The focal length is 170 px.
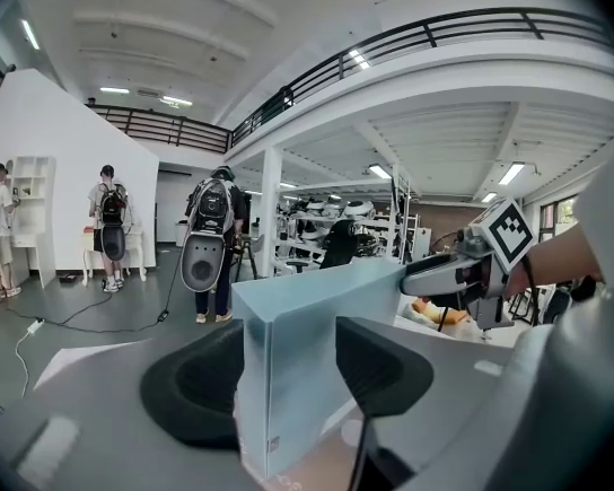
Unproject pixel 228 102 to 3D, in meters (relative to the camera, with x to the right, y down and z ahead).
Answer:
(-2.795, -5.278, 4.674)

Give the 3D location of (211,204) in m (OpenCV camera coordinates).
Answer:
(-0.793, -0.337, 1.270)

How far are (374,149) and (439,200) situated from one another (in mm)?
4321

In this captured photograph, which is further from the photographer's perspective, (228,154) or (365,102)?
(228,154)

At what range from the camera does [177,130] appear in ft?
10.626

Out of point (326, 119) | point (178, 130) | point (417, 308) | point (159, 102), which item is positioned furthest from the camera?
point (159, 102)

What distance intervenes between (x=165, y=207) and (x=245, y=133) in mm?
3241

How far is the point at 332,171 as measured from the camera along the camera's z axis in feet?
15.528

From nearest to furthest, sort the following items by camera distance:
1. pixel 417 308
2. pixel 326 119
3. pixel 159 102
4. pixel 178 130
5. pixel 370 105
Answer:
pixel 370 105 → pixel 326 119 → pixel 417 308 → pixel 178 130 → pixel 159 102

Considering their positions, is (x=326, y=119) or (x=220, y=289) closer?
(x=220, y=289)

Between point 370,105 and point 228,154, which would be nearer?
point 370,105

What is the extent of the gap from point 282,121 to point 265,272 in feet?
8.538

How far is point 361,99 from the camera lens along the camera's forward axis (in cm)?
151.0

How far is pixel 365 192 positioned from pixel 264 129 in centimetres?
212.4

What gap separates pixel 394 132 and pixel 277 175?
84.06 inches

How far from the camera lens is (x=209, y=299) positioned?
195.4 cm

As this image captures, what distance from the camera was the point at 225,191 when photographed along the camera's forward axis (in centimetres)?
132.4

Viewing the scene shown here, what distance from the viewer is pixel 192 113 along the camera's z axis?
524.2 centimetres

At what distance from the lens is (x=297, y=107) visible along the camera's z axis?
2053 mm

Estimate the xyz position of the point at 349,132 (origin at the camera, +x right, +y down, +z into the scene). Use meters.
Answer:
(0.748, -1.899, 2.530)

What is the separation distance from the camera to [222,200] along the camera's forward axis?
4.327ft

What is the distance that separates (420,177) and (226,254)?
207.08 inches

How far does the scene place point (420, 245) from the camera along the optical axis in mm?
5833
